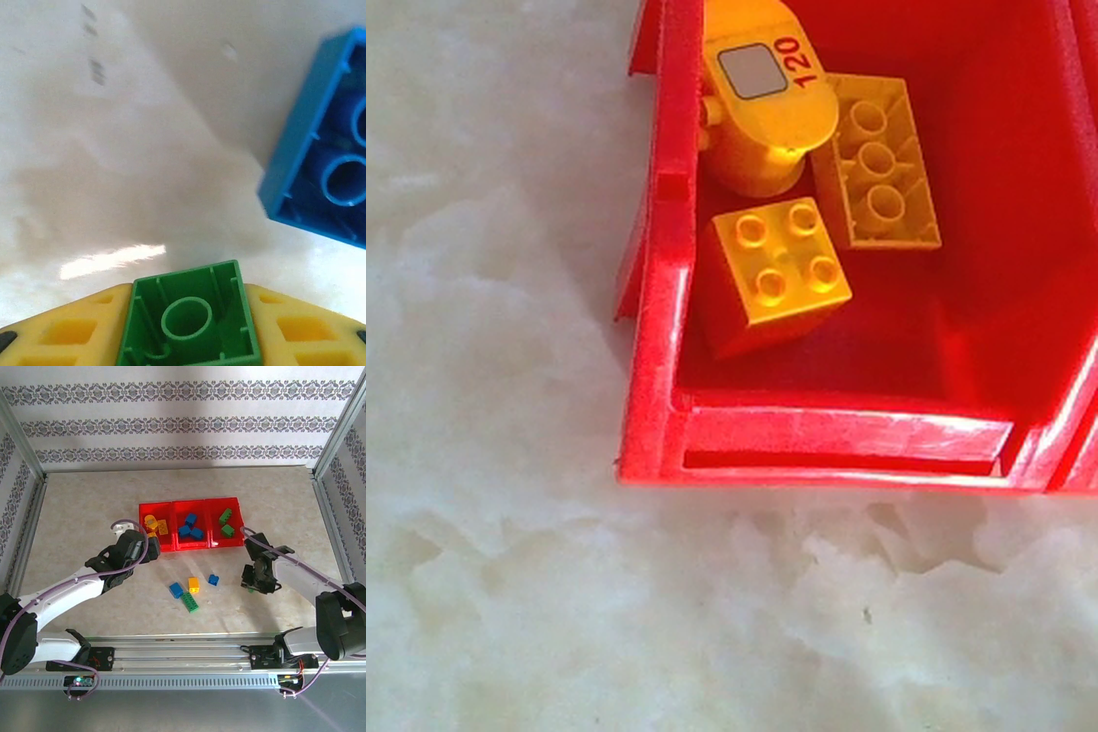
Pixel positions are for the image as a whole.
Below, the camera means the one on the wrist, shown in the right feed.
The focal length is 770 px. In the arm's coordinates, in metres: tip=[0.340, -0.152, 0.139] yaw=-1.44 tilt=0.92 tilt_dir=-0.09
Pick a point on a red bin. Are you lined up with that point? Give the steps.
Red bin: at (852, 442)
Spot straight below the gripper: (590, 592)
Offset right in the picture: about 0.059 m
Offset up in the picture: about 0.036 m
Picture right, in the arm's axes = (cos(yaw), sin(yaw)) = (cos(-1.44), sin(-1.44)) = (0.130, -0.991)
Picture up, in the arm's axes = (-sin(yaw), cos(yaw)) = (0.991, 0.130)
Move = offset right * picture right + offset up * picture up = 0.059 * (0.130, -0.991) + 0.036 * (0.991, 0.130) = (0.043, -0.054) m
New position = tip + move = (0.340, -0.152) + (0.043, -0.054) = (0.383, -0.206) m
Distance to move = sqrt(0.043^2 + (-0.054)^2) = 0.069 m
Lined up (within 0.02 m)? 0.069 >= 0.02, so no
